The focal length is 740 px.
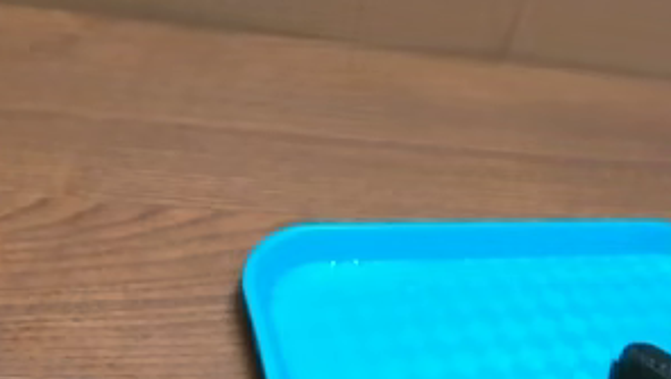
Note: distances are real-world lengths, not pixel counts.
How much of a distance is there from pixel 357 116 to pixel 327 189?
0.321 feet

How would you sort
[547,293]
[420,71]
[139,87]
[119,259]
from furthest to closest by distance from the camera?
[420,71] → [139,87] → [547,293] → [119,259]

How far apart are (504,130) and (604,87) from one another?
0.524 ft

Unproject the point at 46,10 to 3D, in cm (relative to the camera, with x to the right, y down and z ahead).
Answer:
(-23.2, -14.3, 55.8)

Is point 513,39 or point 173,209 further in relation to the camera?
point 513,39

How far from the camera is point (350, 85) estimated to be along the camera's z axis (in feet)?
1.845

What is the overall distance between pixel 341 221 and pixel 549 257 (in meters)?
0.117

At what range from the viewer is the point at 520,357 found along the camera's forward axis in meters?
0.358

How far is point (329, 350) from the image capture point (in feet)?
1.092

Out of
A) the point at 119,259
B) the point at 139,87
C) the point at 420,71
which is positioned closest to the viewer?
the point at 119,259

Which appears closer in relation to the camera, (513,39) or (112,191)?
(112,191)

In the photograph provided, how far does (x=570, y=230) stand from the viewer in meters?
0.433

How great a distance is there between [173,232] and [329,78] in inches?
9.14

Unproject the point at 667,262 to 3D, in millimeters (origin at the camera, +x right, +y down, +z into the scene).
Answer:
(189, 40, 452)

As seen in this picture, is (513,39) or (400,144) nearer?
(400,144)

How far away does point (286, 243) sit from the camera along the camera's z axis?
367 millimetres

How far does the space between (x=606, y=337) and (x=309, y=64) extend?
298 mm

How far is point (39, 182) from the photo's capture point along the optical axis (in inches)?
15.07

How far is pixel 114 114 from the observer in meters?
0.455

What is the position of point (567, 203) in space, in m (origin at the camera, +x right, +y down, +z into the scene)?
(0.145, 0.007, 0.489)

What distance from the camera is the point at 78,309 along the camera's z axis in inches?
12.57

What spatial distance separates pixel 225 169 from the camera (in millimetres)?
433

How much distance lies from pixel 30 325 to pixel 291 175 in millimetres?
185
